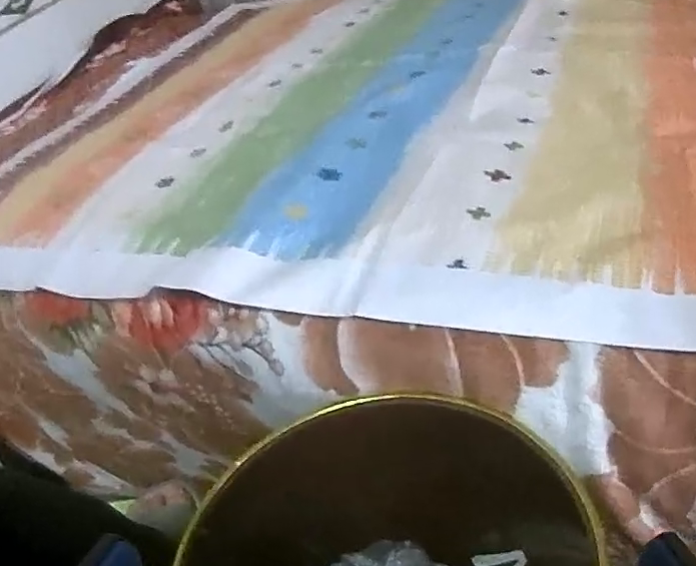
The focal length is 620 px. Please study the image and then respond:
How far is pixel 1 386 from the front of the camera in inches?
28.00

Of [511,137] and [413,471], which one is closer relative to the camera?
[413,471]

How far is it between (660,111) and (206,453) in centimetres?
54.8

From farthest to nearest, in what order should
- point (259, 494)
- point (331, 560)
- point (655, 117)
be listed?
1. point (655, 117)
2. point (331, 560)
3. point (259, 494)

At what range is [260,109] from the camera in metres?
0.689

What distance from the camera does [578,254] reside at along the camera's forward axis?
365mm

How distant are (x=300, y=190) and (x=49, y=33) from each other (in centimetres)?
110.9

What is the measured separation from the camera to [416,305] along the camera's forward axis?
374 millimetres

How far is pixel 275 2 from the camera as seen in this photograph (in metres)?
1.195

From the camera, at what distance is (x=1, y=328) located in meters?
0.585

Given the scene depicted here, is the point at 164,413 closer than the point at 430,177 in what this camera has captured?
No

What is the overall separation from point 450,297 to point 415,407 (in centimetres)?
7.1

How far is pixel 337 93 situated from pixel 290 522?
1.516 feet

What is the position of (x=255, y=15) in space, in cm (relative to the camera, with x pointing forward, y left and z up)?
(113.7, 18.6, 53.5)

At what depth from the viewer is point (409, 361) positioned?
371mm

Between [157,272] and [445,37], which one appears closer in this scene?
[157,272]

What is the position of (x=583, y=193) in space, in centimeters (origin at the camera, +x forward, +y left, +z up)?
(41.8, -16.7, 6.8)

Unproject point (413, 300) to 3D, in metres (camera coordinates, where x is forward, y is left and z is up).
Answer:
(0.376, -0.040, -0.010)

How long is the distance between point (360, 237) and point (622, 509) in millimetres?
250

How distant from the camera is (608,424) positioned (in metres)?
0.318

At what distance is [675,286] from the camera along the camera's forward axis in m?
0.325

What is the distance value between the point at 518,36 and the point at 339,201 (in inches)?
15.75

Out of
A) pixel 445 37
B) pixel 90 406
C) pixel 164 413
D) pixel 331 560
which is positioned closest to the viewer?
pixel 331 560
